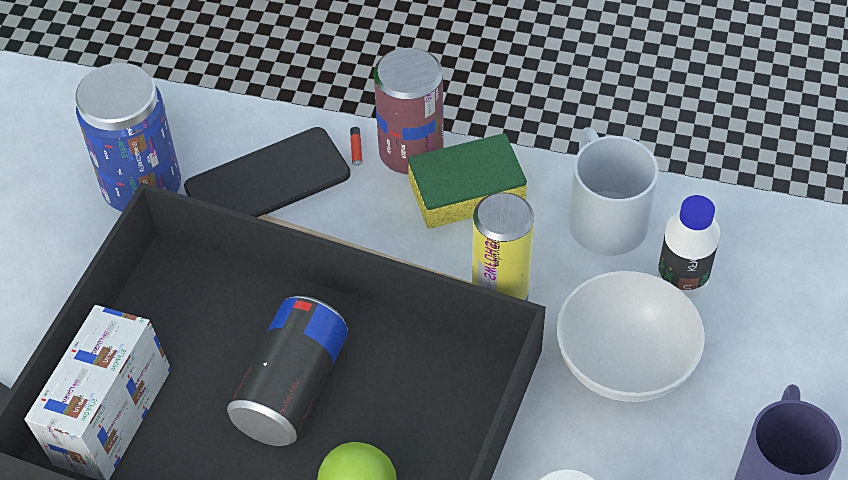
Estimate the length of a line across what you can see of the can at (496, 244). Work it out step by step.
Actual size ≈ 5.1 cm
Endpoints: (473, 243), (531, 247)
Size in pixels = √((531 − 473)² + (247 − 243)²) = 58 px
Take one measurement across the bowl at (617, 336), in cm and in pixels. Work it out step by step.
Actual size ≈ 13.0 cm
Endpoints: (557, 336), (704, 336)
Size in pixels = 704 − 557 = 147 px
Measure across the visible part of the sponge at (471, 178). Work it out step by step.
Actual size ≈ 10.7 cm
Endpoints: (414, 193), (520, 166)
Size in pixels = √((520 − 414)² + (193 − 166)²) = 109 px
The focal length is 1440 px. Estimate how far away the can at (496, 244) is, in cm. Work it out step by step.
Distance = focal length × actual size / size in pixels = 1440 × 5.1 / 58 = 126.6 cm
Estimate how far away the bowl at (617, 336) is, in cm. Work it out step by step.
Distance = focal length × actual size / size in pixels = 1440 × 13.0 / 147 = 127.3 cm
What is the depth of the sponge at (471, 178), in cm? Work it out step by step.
Distance = focal length × actual size / size in pixels = 1440 × 10.7 / 109 = 141.4 cm
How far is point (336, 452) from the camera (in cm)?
120.0
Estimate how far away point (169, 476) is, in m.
1.255
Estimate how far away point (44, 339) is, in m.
1.255
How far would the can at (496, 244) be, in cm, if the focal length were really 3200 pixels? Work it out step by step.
Distance = focal length × actual size / size in pixels = 3200 × 5.1 / 58 = 281.4 cm
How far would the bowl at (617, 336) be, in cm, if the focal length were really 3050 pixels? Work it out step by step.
Distance = focal length × actual size / size in pixels = 3050 × 13.0 / 147 = 269.7 cm
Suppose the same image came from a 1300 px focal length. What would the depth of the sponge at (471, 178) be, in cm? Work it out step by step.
Distance = focal length × actual size / size in pixels = 1300 × 10.7 / 109 = 127.6 cm
